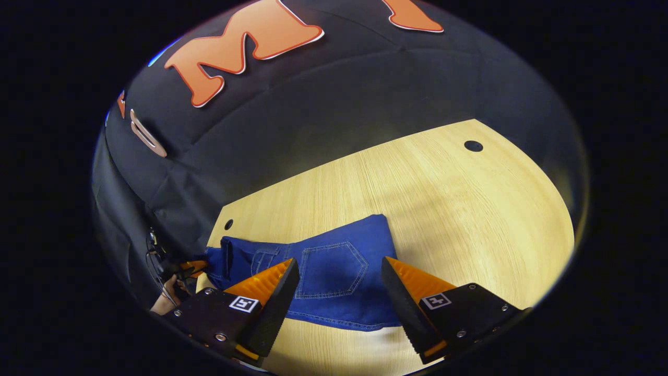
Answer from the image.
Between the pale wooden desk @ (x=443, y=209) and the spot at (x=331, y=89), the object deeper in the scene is the spot at (x=331, y=89).
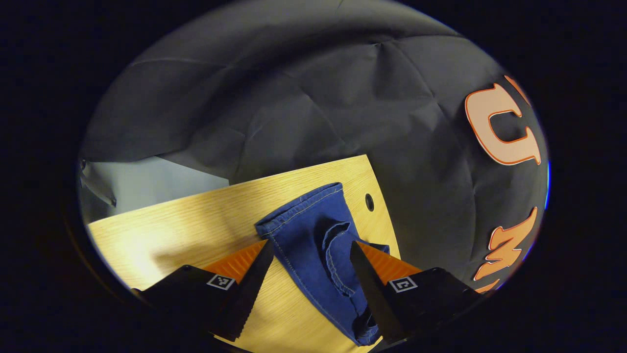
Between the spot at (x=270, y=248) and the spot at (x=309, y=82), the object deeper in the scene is the spot at (x=309, y=82).
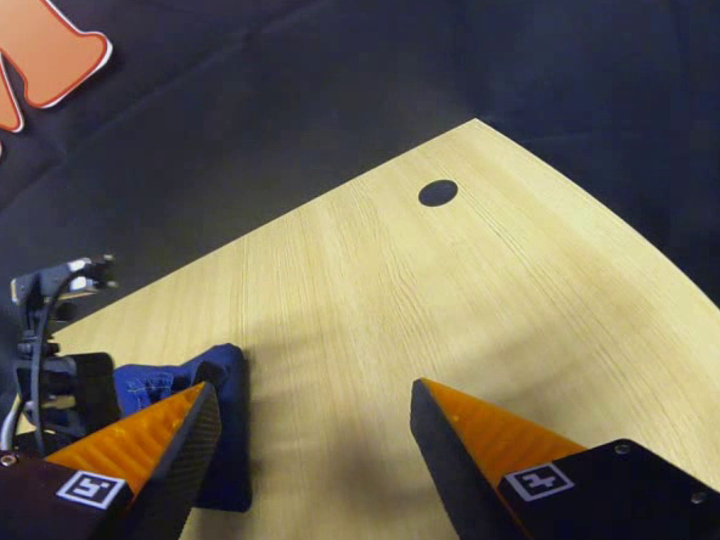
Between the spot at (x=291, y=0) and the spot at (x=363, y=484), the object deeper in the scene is the spot at (x=291, y=0).
